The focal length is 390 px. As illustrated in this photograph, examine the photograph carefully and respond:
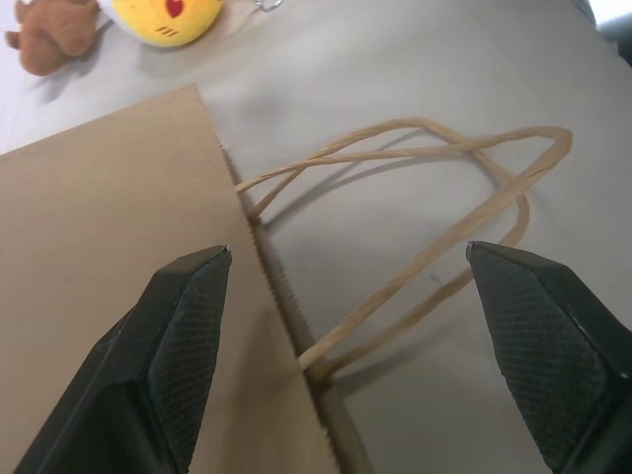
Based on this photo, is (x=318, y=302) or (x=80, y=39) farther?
(x=80, y=39)

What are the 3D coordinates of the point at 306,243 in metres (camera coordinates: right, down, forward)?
(-0.004, 0.002, 0.145)

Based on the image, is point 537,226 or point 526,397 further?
point 537,226

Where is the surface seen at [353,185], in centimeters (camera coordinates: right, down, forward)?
(1.3, -2.0, 14.8)

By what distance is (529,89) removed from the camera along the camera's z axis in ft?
0.44

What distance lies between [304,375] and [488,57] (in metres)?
0.13

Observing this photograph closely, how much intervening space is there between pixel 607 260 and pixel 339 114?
0.11 m

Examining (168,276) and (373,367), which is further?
(373,367)

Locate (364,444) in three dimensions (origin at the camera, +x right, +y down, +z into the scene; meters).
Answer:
(0.012, 0.055, 0.104)

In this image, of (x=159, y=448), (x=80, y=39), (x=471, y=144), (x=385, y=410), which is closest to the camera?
(x=159, y=448)

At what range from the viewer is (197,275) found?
7.8cm

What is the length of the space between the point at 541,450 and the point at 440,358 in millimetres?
35

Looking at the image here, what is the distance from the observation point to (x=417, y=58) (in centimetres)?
16.2

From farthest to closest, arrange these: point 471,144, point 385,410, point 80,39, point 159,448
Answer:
point 80,39
point 471,144
point 385,410
point 159,448

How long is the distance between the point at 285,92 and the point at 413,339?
0.13m

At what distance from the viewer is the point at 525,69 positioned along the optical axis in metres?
0.14

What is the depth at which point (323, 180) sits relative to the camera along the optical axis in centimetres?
15.5

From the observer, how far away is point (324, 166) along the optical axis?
15.7cm

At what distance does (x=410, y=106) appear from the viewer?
0.15m

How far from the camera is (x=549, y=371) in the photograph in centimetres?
6.9

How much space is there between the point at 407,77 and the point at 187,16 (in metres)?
0.16

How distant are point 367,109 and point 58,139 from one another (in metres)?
0.13

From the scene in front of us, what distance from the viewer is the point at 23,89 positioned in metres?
0.34
